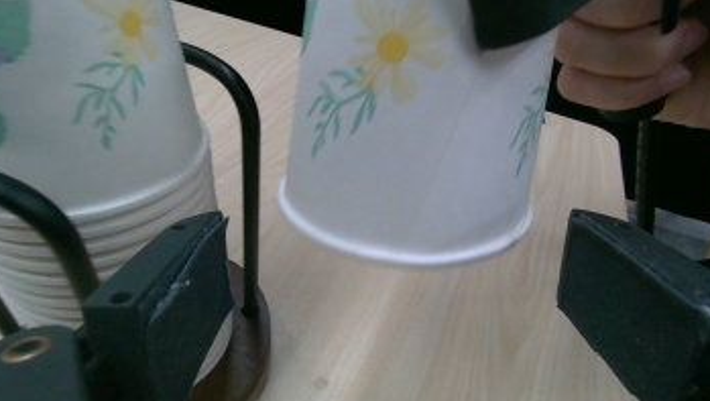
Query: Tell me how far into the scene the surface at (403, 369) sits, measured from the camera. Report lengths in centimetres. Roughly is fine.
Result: about 21 centimetres
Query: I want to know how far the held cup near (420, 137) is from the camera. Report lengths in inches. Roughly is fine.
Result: about 3 inches
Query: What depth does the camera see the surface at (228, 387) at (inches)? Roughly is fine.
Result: about 7 inches
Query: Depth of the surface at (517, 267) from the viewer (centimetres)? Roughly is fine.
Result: about 28 centimetres
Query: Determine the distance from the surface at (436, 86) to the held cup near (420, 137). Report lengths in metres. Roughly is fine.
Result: about 0.01 metres
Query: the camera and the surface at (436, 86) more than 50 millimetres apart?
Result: yes
